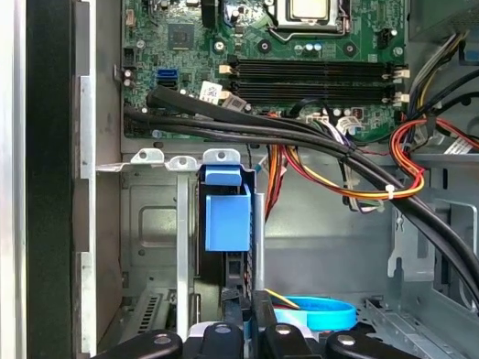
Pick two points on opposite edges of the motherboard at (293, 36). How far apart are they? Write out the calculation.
True span ≈ 24.6 cm
Endpoints: (124, 34), (404, 38)
Span in pixels = √((404 - 124)² + (38 - 34)²) = 280 px
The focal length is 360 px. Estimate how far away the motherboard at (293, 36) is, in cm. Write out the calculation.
Depth = focal length × true span / span in pixels = 360 × 24.6 / 280 = 31.6 cm
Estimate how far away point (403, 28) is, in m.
0.320
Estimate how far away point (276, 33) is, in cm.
31.0
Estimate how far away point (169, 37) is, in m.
0.307
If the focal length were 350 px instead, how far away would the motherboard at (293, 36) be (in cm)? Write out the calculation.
Depth = focal length × true span / span in pixels = 350 × 24.6 / 280 = 30.8 cm
